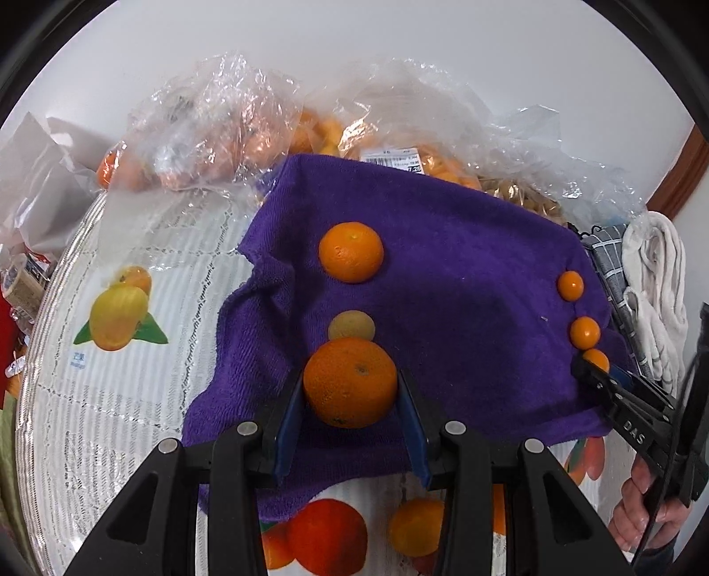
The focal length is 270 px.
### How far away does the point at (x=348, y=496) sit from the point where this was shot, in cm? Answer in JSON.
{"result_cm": 11.9}

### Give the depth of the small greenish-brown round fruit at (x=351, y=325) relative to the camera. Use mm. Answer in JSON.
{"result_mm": 142}

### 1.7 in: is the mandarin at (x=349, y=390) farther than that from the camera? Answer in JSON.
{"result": true}

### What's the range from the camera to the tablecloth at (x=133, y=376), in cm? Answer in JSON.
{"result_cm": 12.2}

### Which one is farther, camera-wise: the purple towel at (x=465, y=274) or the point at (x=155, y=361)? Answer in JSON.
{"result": "purple towel at (x=465, y=274)"}

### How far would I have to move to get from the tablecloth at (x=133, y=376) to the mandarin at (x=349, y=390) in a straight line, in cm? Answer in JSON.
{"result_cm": 13.4}

